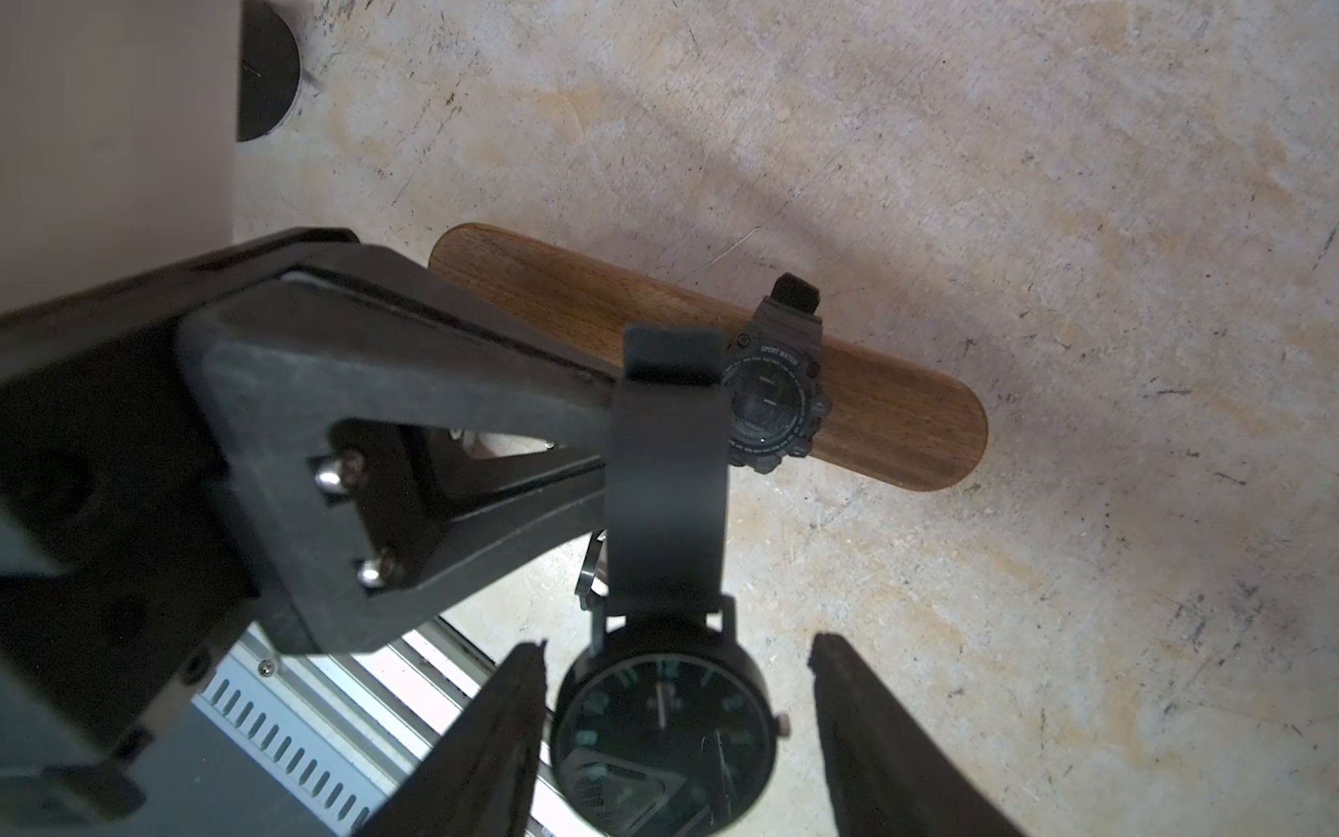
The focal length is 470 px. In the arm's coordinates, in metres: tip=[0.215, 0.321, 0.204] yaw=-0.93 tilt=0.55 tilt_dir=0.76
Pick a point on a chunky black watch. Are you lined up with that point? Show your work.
Chunky black watch: pixel (662, 745)
Where the gripper would land: (676, 679)
Gap right in the picture: about -0.002 m
Gap up in the picture: about -0.008 m
Picture right, in the arm's axes = (cos(yaw), sin(yaw)) = (cos(-0.93), sin(-0.93)) = (0.598, -0.802)
Picture up, in the arm's axes = (-sin(yaw), cos(yaw)) = (0.802, 0.598)
Move = gap right * picture right + gap up * picture up = -0.002 * (0.598, -0.802) + (-0.008) * (0.802, 0.598) = (-0.008, -0.003) m
Goal = tip + move = (0.215, 0.321) + (-0.008, -0.003) = (0.207, 0.318) m
Length of the move = sqrt((-0.008)^2 + (-0.003)^2) = 0.009 m
Lined up (within 0.02 m)? 0.009 < 0.02, so yes
